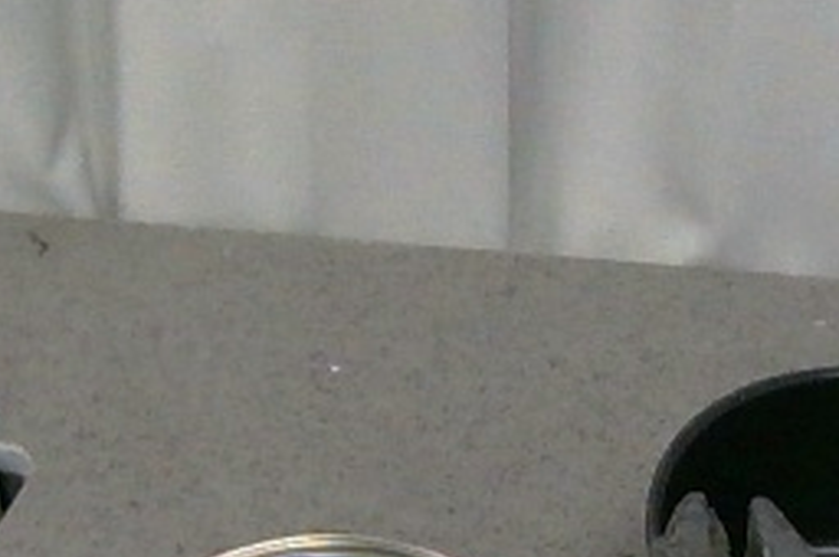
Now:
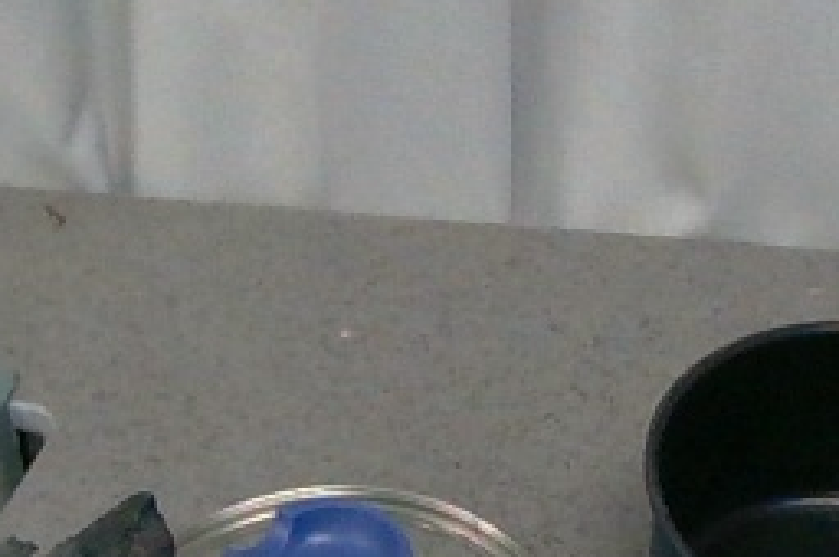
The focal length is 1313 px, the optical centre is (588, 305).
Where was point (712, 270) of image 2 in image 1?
[716, 300]
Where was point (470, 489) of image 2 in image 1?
[464, 537]
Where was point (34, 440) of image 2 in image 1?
[12, 481]
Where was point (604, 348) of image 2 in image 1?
[604, 384]
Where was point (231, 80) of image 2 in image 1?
[219, 102]
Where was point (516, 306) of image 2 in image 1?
[513, 338]
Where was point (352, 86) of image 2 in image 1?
[344, 110]
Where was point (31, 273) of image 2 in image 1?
[11, 302]
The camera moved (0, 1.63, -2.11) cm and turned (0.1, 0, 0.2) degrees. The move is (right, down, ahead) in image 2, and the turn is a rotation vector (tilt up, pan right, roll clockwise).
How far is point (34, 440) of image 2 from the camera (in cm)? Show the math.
In image 1: (12, 481)
Lens distortion: small
Without the rotation = (12, 481) rotated by (-0.1, 0, -0.2) degrees = (12, 485)
Disparity in y = 485 - 440 = 45 px
Pixels from centre = 485 - 305 = 180 px
Depth = (focal length * move down - pixels from centre * move ahead) / disparity = (1313 * 1.63 - 180 * (-2.11)) / 45 = (2140.19 - (-379.8)) / 45 = 2519.99 / 45 = 56.0 cm
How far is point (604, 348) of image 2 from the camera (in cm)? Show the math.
In image 1: (604, 384)
Lens distortion: small
Without the rotation = (604, 384) rotated by (-0.1, 0, -0.2) degrees = (604, 386)
Disparity in y = 386 - 348 = 38 px
Pixels from centre = 386 - 305 = 81 px
Depth = (focal length * move down - pixels from centre * move ahead) / disparity = (1313 * 1.63 - 81 * (-2.11)) / 38 = (2140.19 - (-170.91)) / 38 = 2311.1 / 38 = 60.8 cm
